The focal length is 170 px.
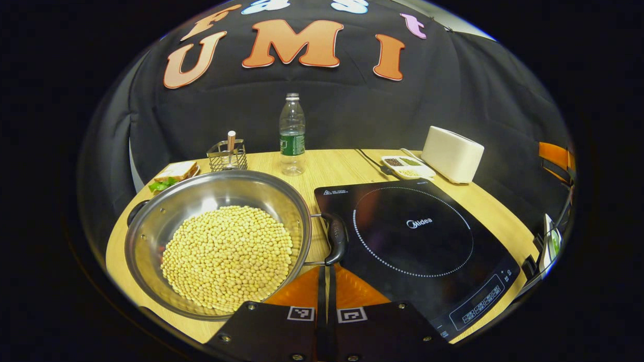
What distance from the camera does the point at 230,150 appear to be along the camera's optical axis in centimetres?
30.8

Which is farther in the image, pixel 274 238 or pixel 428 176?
pixel 428 176

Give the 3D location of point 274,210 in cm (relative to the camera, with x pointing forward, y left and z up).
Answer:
(26.1, 7.8, -5.4)

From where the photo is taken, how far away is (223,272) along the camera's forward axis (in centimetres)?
15.7

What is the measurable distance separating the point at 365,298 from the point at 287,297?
4.9 cm

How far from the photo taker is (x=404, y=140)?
0.765 m

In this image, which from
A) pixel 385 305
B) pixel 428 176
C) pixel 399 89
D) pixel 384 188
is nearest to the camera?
pixel 385 305

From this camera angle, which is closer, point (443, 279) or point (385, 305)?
point (385, 305)

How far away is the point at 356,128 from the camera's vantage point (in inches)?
27.14

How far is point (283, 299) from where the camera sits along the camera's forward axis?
0.077 meters

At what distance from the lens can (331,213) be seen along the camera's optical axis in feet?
0.682

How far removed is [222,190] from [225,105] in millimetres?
482

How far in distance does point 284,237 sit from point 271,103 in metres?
0.573

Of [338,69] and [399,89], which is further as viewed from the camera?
[399,89]

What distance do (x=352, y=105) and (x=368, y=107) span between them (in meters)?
0.073

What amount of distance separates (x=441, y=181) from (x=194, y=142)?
994 millimetres

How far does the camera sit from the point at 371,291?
0.084 m

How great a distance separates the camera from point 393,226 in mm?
200

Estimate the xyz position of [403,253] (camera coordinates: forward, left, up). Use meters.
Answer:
(0.158, -0.094, -0.094)

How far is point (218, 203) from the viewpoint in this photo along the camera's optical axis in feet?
0.884

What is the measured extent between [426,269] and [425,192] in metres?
0.189

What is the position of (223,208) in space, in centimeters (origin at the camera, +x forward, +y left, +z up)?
(26.6, 18.4, -5.7)

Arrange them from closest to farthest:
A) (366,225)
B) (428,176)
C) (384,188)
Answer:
(366,225) → (384,188) → (428,176)
